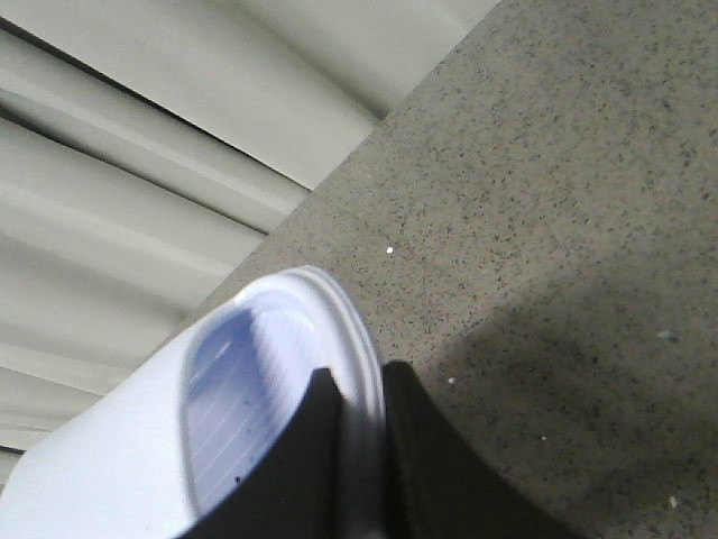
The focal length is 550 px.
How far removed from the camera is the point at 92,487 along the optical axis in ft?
0.490

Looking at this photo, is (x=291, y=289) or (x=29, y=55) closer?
(x=291, y=289)

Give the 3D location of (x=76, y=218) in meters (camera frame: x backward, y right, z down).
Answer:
(-0.536, -0.277, -0.038)

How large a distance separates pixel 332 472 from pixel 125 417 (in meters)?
0.103

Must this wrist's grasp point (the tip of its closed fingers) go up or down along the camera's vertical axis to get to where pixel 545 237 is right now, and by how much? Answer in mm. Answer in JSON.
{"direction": "up", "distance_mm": 43}

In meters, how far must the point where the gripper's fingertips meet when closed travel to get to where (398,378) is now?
0.016

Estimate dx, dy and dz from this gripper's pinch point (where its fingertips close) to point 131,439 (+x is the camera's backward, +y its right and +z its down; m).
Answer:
(-0.032, -0.063, 0.017)

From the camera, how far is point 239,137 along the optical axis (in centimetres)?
47.8

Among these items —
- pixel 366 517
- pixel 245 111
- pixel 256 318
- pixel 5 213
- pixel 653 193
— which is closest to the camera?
pixel 366 517

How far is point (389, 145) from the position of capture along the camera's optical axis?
458 mm

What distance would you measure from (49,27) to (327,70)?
0.206 meters

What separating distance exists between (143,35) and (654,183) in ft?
1.170

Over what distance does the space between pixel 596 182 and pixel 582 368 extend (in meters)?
0.097

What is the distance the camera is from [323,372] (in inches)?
4.33

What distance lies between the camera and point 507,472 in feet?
0.828

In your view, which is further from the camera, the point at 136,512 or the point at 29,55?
the point at 29,55

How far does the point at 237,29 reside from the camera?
425mm

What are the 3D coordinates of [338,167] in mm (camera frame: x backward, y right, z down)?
(-513, -23, -84)

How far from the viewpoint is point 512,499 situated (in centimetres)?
6.8

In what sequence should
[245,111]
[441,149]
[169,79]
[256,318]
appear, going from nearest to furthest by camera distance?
1. [256,318]
2. [441,149]
3. [169,79]
4. [245,111]

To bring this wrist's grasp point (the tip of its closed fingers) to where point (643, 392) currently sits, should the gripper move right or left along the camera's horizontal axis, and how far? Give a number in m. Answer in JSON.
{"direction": "right", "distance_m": 0.111}

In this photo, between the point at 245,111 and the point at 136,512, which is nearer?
the point at 136,512

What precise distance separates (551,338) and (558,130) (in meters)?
0.126

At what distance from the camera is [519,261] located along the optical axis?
298mm

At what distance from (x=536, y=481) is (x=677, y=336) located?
0.084 m

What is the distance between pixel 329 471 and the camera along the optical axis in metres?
0.076

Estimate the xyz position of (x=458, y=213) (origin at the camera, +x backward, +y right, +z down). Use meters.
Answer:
(-0.354, 0.061, -0.028)
